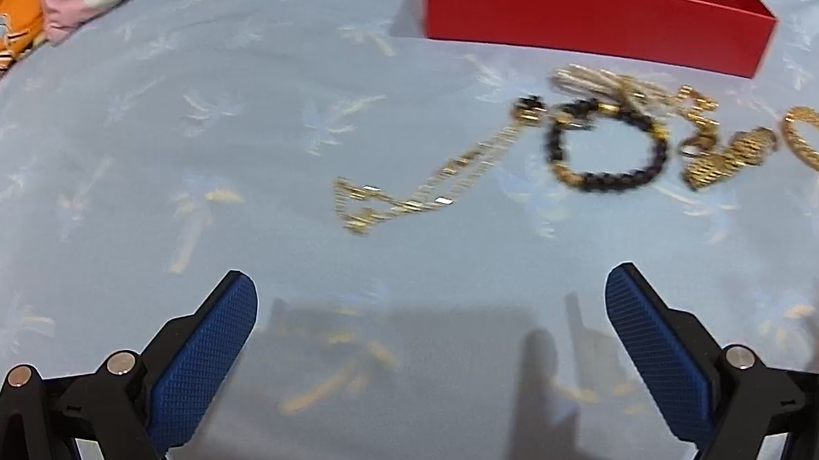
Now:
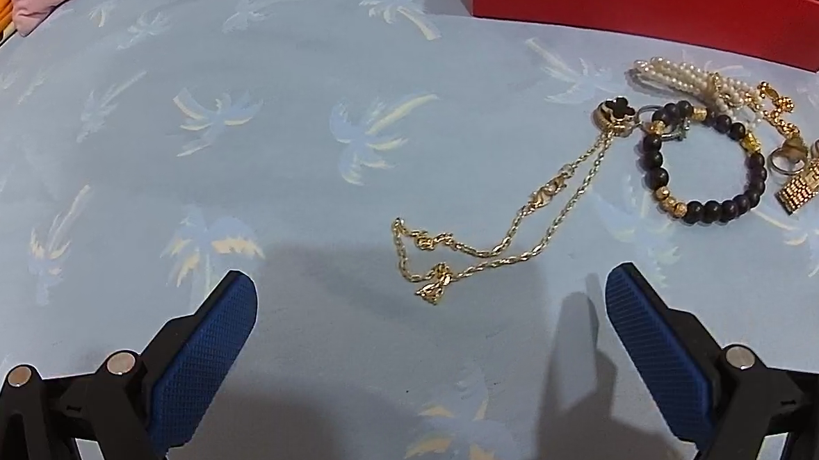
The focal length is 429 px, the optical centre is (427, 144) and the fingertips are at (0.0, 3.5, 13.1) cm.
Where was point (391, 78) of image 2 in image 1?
[353, 83]
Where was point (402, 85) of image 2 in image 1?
[361, 89]
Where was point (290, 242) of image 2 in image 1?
[260, 194]
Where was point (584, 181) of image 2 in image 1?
[492, 157]
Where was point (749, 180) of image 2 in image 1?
[651, 161]
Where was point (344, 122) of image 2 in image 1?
[313, 114]
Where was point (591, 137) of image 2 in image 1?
[505, 125]
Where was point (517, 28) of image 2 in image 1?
[464, 47]
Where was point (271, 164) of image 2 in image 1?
[254, 141]
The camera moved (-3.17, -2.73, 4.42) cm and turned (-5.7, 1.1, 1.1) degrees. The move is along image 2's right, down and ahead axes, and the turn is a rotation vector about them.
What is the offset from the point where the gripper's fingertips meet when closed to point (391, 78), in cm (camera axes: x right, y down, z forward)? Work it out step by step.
Same point in image 1: (353, 83)
Lens distortion: small
Without the rotation = (353, 83) rotated by (5.7, -1.1, -1.1) degrees = (341, 40)
Disparity in x = 341 - 391 = -50 px
Pixels from centre = 341 - 427 = -86 px
Depth = (focal length * move right - pixels from centre * move ahead) / disparity = (429 * (-3.17) - (-86) * 4.42) / (-50) = (-1359.93 - (-380.12)) / (-50) = -979.81 / (-50) = 19.6 cm
Right of the camera = (x - centre x) * depth / focal length = (391 - 427) * 19.6 / 429 = -1.6 cm
Down from the camera = (y - centre y) * depth / focal length = (78 - 144) * 19.6 / 429 = -3.0 cm
From the fingertips = (right, down, depth) - fingertips = (-1.6, -3.0, 19.6) - (0.0, 3.5, 13.1) = (-1.6, -6.5, 6.5) cm
Would closing now pinch that exact spot? no
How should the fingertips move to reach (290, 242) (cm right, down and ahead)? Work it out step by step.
Same point in image 1: (260, 194)
Lens distortion: small
Without the rotation = (260, 194) rotated by (5.7, -1.1, -1.1) degrees = (252, 155)
Disparity in y = 155 - 242 = -87 px
Pixels from centre = 155 - 144 = 11 px
Depth = (focal length * move down - pixels from centre * move ahead) / disparity = (429 * (-2.73) - 11 * 4.42) / (-87) = (-1171.17 - 48.62) / (-87) = -1219.79 / (-87) = 14.0 cm
Right of the camera: about -4.7 cm
Down from the camera: about 3.4 cm
From the fingertips = (right, down, depth) - fingertips = (-4.7, 3.4, 14.0) - (0.0, 3.5, 13.1) = (-4.7, -0.1, 0.9) cm
Would closing now pinch that exact spot? maybe
